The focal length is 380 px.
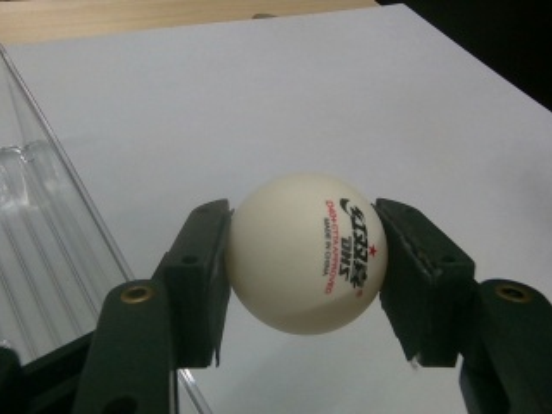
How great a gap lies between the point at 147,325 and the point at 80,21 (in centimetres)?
39.6

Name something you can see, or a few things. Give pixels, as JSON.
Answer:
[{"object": "white ping-pong ball", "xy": [307, 252]}]

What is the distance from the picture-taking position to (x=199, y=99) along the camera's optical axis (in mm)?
312

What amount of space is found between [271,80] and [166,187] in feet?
0.55

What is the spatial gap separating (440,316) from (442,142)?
0.35 m

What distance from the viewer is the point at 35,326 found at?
177 mm

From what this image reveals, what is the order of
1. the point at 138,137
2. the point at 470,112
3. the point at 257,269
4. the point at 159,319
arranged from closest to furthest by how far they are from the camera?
the point at 159,319
the point at 257,269
the point at 138,137
the point at 470,112

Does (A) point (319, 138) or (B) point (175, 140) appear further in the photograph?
(A) point (319, 138)

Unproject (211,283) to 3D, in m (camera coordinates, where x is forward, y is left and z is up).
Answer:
(0.075, 0.013, -0.015)

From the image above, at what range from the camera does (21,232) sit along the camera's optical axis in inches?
7.96

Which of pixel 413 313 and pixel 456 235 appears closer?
pixel 413 313

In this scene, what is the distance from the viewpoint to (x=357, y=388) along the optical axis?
207 millimetres

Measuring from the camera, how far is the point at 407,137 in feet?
1.21

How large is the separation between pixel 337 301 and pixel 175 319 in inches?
1.32

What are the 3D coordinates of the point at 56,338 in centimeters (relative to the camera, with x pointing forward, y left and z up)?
(17.7, 10.7, -6.4)

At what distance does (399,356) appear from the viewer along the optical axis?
22.7 cm

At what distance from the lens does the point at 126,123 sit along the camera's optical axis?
273mm

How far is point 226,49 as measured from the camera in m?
0.37
